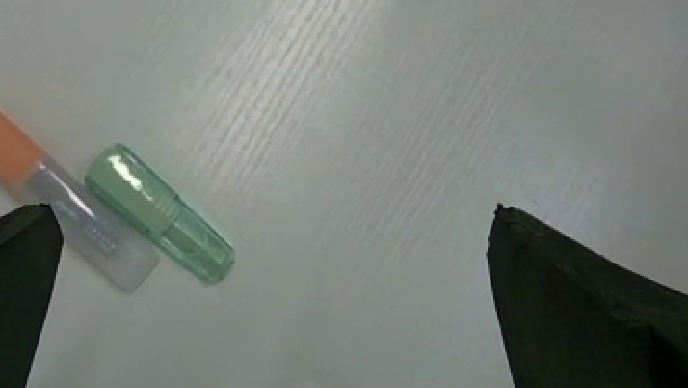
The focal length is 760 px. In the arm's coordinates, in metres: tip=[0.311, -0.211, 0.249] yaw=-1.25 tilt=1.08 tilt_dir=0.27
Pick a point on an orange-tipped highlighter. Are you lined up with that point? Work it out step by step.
Orange-tipped highlighter: at (114, 248)
Spot straight below the gripper: (244, 268)
Error right in the picture ≈ -0.064 m
Error up in the picture ≈ 0.010 m
Picture right, in the arm's axes = (cos(yaw), sin(yaw)) = (cos(-1.25), sin(-1.25)) = (0.315, -0.949)
Picture up, in the arm's axes = (-sin(yaw), cos(yaw)) = (0.949, 0.315)
Move = error right × picture right + error up × picture up = -0.064 × (0.315, -0.949) + 0.010 × (0.949, 0.315) = (-0.011, 0.064) m
New position = tip + move = (0.311, -0.211) + (-0.011, 0.064) = (0.300, -0.147) m
Length of the move = √((-0.011)² + 0.064²) = 0.065 m
Lined up (within 0.02 m)? 0.065 ≥ 0.02, so no
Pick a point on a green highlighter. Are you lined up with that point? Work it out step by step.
Green highlighter: at (124, 180)
Spot straight below the gripper: (244, 268)
Error right in the picture ≈ -0.060 m
Error up in the picture ≈ 0.042 m
Picture right, in the arm's axes = (cos(yaw), sin(yaw)) = (cos(-1.25), sin(-1.25)) = (0.315, -0.949)
Picture up, in the arm's axes = (-sin(yaw), cos(yaw)) = (0.949, 0.315)
Move = error right × picture right + error up × picture up = -0.060 × (0.315, -0.949) + 0.042 × (0.949, 0.315) = (0.021, 0.070) m
New position = tip + move = (0.311, -0.211) + (0.021, 0.070) = (0.332, -0.141) m
Length of the move = √(0.021² + 0.070²) = 0.073 m
Lined up (within 0.02 m)? 0.073 ≥ 0.02, so no
